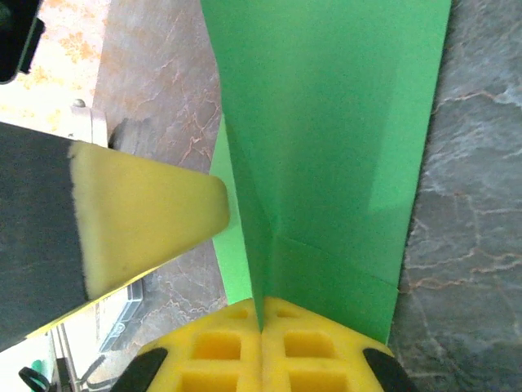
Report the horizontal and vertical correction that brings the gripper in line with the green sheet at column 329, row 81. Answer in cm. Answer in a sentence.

Aiming the tool tip at the green sheet without moving forward requires 1.8 cm to the right and 6.1 cm up.

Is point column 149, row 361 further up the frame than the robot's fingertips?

No.

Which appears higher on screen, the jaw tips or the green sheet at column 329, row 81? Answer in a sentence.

In the photo, the green sheet at column 329, row 81 appears higher than the jaw tips.

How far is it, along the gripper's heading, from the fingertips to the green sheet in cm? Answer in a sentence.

Only counting the approach direction, the green sheet is forward of the fingertip plane by 2.9 cm.

